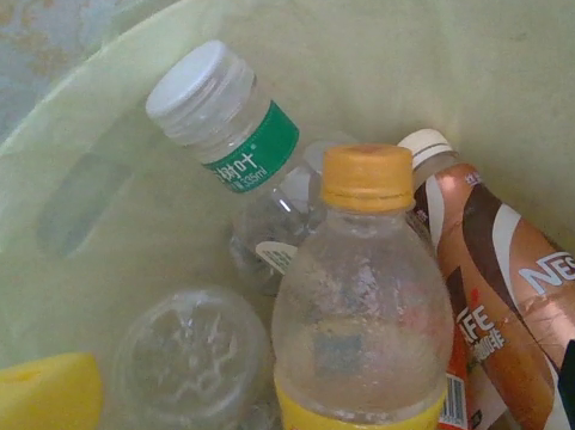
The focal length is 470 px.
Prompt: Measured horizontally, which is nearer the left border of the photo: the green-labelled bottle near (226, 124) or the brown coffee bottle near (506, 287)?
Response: the green-labelled bottle

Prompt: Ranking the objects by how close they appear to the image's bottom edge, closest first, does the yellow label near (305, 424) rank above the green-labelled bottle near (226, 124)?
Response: yes

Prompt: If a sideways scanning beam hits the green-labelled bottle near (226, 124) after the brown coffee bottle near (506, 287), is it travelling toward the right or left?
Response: left

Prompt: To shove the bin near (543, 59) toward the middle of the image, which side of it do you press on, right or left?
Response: right

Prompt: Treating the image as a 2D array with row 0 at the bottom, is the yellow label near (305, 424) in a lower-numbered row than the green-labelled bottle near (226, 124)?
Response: yes

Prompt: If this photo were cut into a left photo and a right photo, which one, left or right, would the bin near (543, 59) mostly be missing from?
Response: left

